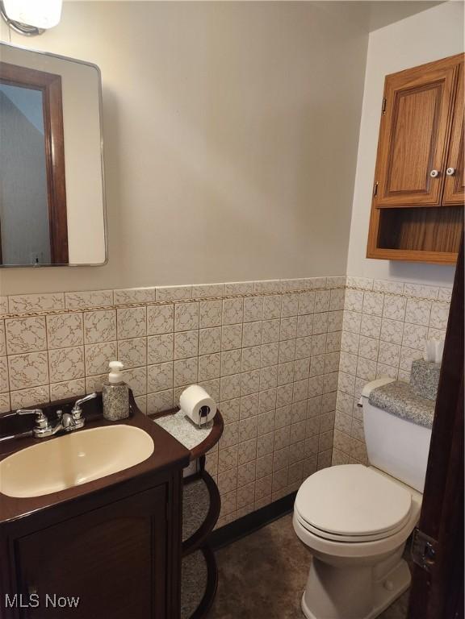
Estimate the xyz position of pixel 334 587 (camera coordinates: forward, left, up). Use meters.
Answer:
(1.45, -0.38, -1.04)

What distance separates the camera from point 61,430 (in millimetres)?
1173

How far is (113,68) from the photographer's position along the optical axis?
1196 mm

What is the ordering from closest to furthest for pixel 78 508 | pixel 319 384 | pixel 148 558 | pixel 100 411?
1. pixel 78 508
2. pixel 148 558
3. pixel 100 411
4. pixel 319 384

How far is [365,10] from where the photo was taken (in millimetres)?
1647

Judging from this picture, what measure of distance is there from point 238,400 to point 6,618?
1.04 m

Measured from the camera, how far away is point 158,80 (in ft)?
4.24

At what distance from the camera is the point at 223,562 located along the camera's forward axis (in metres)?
1.73

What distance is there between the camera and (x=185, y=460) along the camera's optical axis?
3.53ft

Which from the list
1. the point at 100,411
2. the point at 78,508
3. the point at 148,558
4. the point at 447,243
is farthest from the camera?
the point at 447,243

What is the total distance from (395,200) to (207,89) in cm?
87

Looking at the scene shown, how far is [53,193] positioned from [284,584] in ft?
5.73

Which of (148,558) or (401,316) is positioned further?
(401,316)

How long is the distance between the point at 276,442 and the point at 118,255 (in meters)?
1.19

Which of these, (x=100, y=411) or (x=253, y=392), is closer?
(x=100, y=411)

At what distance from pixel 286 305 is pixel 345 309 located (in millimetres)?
427

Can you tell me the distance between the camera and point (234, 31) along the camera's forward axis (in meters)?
1.43

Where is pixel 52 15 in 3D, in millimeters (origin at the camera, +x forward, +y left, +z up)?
(994, 460, 751)

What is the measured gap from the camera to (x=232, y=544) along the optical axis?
1.83 metres

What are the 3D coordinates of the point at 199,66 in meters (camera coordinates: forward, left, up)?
(1.37, 0.12, 0.86)

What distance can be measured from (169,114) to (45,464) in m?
1.19

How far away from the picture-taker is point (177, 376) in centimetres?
150

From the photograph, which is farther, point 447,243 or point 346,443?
point 346,443
